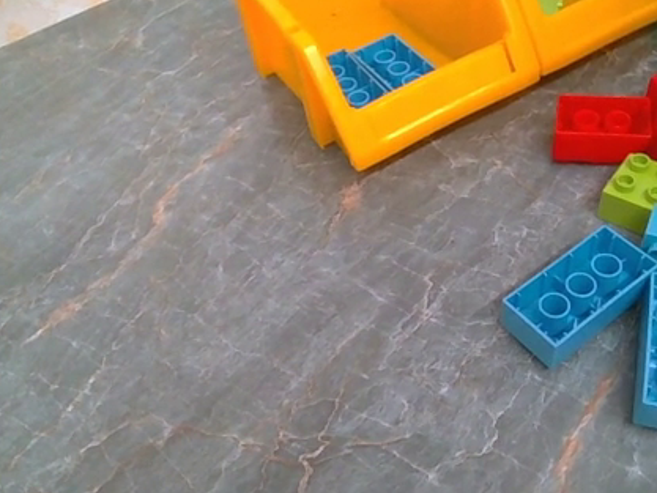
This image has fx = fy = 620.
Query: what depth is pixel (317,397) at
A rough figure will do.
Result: 11 in
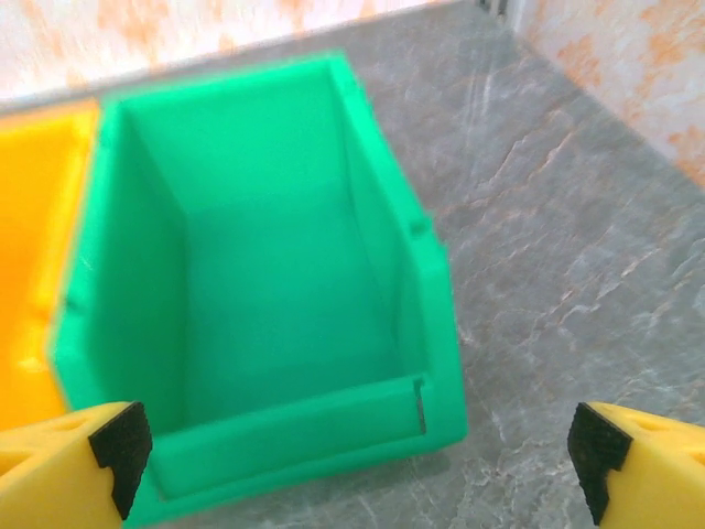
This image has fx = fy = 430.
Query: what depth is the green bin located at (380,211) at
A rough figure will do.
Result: 7 in
